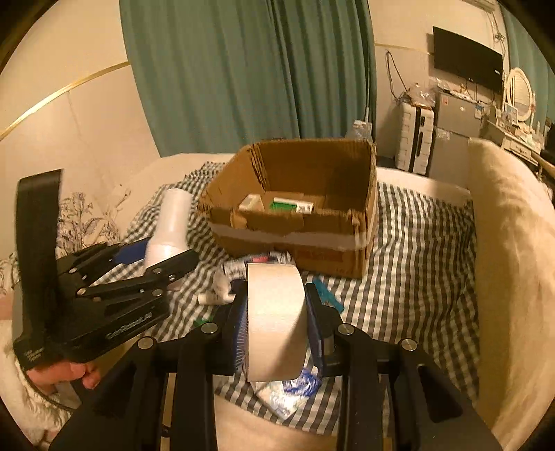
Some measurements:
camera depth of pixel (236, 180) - 0.41 m.
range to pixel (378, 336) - 0.25 m.
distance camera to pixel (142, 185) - 0.71 m.
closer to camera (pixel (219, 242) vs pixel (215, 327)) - Pixel (215, 327).
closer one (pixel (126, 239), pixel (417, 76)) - Pixel (126, 239).
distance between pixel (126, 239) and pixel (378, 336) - 0.51 m.
